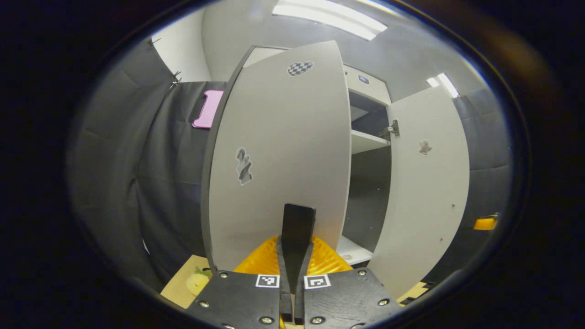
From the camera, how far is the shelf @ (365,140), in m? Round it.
0.37 m.

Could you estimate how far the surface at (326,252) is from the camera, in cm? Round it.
10 cm.

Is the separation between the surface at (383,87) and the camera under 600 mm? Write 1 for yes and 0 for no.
1

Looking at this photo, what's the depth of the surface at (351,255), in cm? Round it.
42 cm.

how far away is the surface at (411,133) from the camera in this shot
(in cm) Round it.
30 cm.

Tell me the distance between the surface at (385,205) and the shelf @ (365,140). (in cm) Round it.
25 cm.

